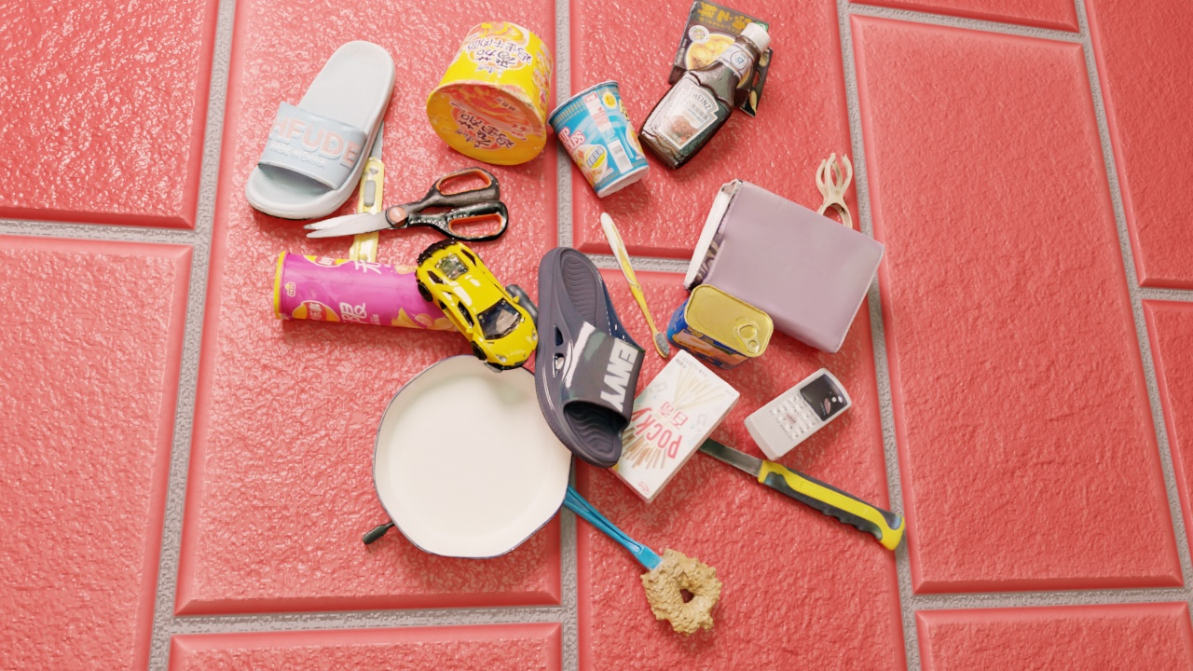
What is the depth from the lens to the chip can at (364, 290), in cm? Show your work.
Edge pixels: (274, 313), (456, 327)
True size across the line of sight ≈ 19.7 cm
Size in the image = √((456 - 274)² + (327 - 313)²) = 183 px
Focal length ≈ 860 px
Depth = focal length · true size / size in the image = 860 · 19.7 / 183 = 92.6 cm
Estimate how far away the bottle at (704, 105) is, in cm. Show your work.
Edge pixels: (765, 26), (655, 156)
True size across the line of sight ≈ 20.7 cm
Size in the image = √((765 - 655)² + (156 - 26)²) = 170 px
Depth = focal length · true size / size in the image = 860 · 20.7 / 170 = 104.7 cm
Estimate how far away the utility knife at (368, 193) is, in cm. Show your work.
Edge pixels: (381, 126), (362, 260)
True size across the line of sight ≈ 15.5 cm
Size in the image = √((381 - 362)² + (260 - 126)²) = 135 px
Depth = focal length · true size / size in the image = 860 · 15.5 / 135 = 98.7 cm
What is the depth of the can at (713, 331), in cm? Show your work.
Edge pixels: (676, 309), (763, 352)
True size across the line of sight ≈ 11.2 cm
Size in the image = √((763 - 676)² + (352 - 309)²) = 97 px
Depth = focal length · true size / size in the image = 860 · 11.2 / 97 = 99.3 cm
